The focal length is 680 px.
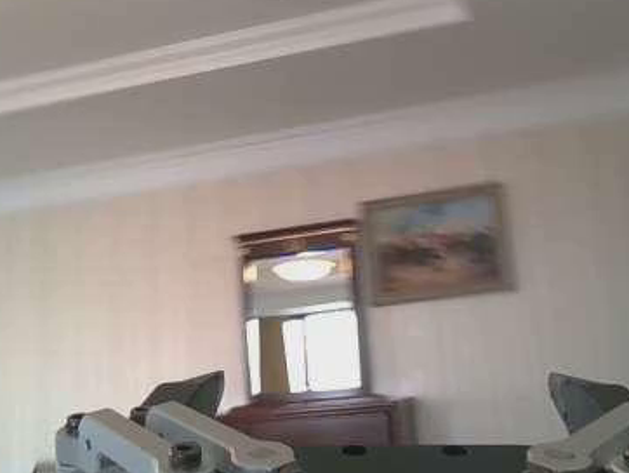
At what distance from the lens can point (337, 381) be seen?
12.220 feet

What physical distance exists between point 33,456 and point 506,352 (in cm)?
286.4

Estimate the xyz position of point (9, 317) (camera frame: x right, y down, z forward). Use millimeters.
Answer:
(-1924, 511, 4436)

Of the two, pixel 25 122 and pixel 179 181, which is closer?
pixel 25 122

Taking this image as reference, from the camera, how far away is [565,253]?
3523 mm

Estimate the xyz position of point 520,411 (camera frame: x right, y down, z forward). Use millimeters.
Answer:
(1061, 897, 3450)

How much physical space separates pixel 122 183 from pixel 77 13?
161.8cm

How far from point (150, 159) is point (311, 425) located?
2.003 metres

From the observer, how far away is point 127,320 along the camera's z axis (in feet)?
13.765

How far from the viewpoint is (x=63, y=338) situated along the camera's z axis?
14.105ft

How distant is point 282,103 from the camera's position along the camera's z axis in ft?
12.042

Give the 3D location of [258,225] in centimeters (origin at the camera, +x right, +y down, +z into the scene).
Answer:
(-32.5, -6.8, 406.2)

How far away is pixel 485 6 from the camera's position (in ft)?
9.268

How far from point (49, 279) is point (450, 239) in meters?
2.527

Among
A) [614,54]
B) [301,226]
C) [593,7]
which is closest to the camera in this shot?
[593,7]

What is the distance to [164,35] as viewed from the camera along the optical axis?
10.235 ft

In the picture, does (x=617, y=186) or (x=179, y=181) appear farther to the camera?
(x=179, y=181)

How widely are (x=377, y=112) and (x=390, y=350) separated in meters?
1.339

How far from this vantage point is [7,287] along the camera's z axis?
4484 mm

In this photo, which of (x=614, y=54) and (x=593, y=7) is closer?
(x=593, y=7)

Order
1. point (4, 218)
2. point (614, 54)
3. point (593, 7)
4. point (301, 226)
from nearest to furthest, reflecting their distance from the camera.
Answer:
point (593, 7) → point (614, 54) → point (301, 226) → point (4, 218)

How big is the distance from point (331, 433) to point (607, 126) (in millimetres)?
2165

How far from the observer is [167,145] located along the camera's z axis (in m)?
4.155
